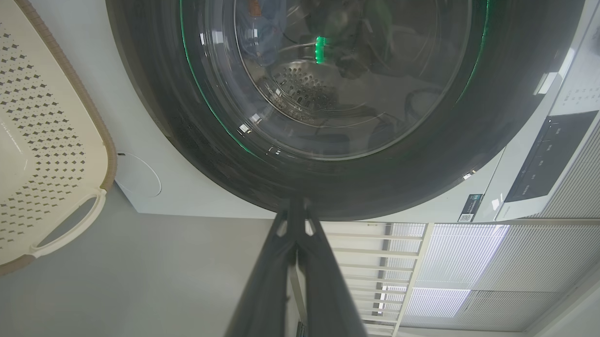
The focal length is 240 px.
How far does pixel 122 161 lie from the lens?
0.41m

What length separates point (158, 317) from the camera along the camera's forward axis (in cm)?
57.7

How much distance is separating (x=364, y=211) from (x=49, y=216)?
0.38 m

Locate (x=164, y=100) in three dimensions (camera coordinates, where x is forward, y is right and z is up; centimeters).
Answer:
(27.8, -16.0, 8.0)

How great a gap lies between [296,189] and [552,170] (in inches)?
15.19

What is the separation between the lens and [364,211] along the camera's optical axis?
0.33 m

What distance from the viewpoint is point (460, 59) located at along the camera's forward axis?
0.24 m

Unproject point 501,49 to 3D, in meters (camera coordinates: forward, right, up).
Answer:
(0.219, 0.197, 0.116)

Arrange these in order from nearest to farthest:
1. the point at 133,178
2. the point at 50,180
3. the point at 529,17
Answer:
1. the point at 529,17
2. the point at 50,180
3. the point at 133,178

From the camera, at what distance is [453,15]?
224 mm

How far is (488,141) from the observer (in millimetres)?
257

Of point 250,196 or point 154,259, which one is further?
point 154,259

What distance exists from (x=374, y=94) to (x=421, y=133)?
7.5 cm

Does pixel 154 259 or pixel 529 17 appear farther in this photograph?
pixel 154 259

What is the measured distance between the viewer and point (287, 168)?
1.093ft

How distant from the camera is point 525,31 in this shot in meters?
0.20

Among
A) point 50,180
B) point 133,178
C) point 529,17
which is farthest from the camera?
point 133,178

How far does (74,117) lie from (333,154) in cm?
34.1

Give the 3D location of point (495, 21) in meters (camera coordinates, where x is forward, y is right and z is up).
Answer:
(0.212, 0.186, 0.141)

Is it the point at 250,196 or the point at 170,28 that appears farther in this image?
the point at 250,196

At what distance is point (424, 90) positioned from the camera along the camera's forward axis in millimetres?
276

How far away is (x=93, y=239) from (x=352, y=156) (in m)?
0.47

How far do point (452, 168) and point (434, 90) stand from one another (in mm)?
97
